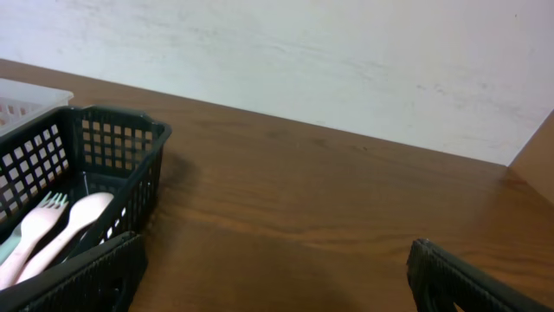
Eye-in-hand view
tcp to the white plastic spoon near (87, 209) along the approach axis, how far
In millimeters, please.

Looks like 163 mm.

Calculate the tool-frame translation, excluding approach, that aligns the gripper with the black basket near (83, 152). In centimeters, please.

To line the gripper up with the black basket near (83, 152) in its own frame, it should move 22.9 cm to the left and 6.4 cm down.

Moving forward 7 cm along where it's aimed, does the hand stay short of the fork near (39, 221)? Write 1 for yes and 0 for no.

1

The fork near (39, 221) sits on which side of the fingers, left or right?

Left, no doubt.

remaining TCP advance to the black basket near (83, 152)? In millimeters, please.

Something like 230 mm.

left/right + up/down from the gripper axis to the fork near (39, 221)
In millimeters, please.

The alignment correction needed for the fork near (39, 221) in the gripper frame is 218 mm to the left and 92 mm down.

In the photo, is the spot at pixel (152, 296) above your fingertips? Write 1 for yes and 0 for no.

0.

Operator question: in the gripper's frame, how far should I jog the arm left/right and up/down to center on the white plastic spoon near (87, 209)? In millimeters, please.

Go 192 mm to the left and 98 mm down.

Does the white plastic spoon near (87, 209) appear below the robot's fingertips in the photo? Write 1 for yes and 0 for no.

0.

